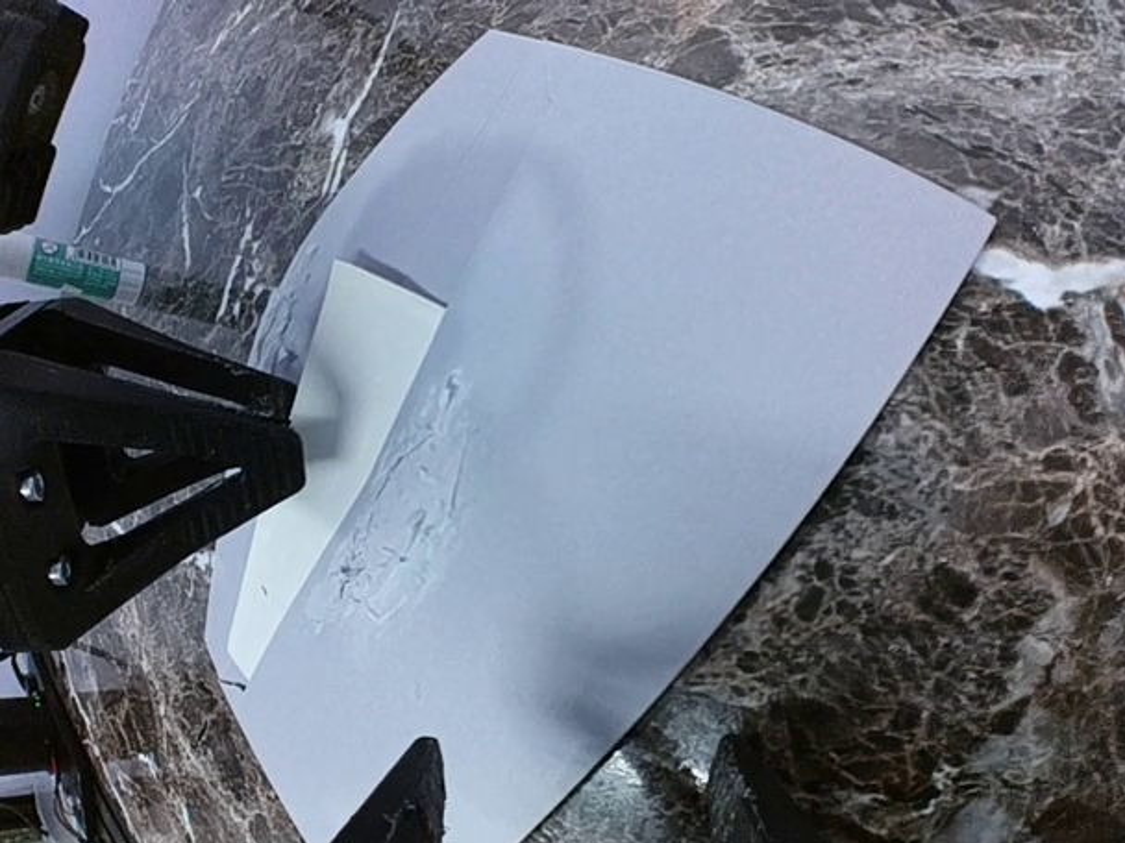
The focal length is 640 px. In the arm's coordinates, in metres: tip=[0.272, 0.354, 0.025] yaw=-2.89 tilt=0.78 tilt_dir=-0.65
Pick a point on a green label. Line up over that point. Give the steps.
Green label: pixel (84, 274)
Going straight down, the gripper lands at: (617, 744)
Gap right in the image ~ -0.276 m
Gap up in the image ~ 0.159 m
Image right, in the arm's axes = (cos(yaw), sin(yaw)) = (cos(-2.89), sin(-2.89)) = (-0.969, -0.249)
Image up, in the arm's axes = (-sin(yaw), cos(yaw)) = (0.249, -0.969)
Move = gap right * image right + gap up * image up = -0.276 * (-0.969, -0.249) + 0.159 * (0.249, -0.969) = (0.307, -0.085) m
Goal = tip + move = (0.272, 0.354) + (0.307, -0.085) = (0.579, 0.269) m
Distance to move = sqrt(0.307**2 + (-0.085)**2) = 0.319 m
Lined up to begin with (within 0.02 m)? 0.319 >= 0.02, so no
